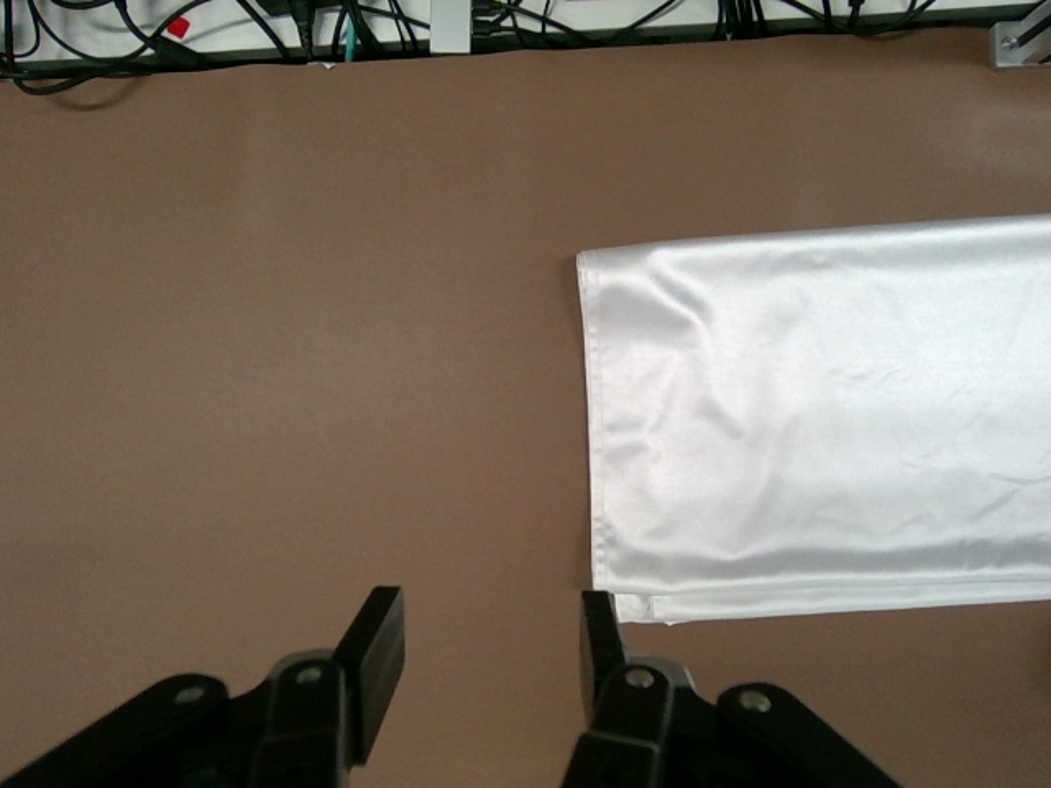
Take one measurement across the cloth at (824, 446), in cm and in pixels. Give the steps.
True span ≈ 34.8 cm
Opposite edges: (811, 233), (834, 609)
Span in the image = sqrt((834 - 811)^2 + (609 - 233)^2) = 377 px
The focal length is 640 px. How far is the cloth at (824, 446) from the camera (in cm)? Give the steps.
Depth = focal length * true span / span in the image = 640 * 34.8 / 377 = 59.1 cm
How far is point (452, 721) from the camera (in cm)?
60.3
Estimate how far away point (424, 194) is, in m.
0.606
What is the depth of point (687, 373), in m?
0.591
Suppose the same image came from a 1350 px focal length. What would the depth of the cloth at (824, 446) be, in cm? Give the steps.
Depth = focal length * true span / span in the image = 1350 * 34.8 / 377 = 124.6 cm
